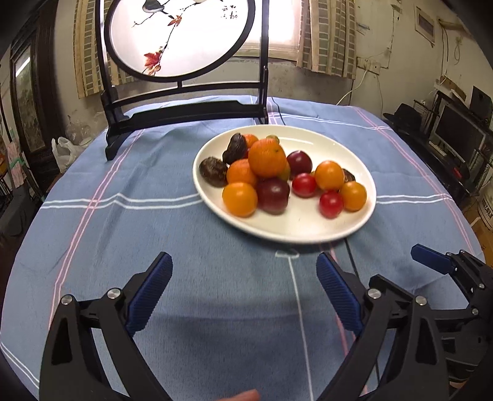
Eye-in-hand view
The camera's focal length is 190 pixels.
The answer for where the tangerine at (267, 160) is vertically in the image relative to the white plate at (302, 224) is up.
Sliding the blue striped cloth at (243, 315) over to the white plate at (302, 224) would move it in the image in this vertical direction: up.
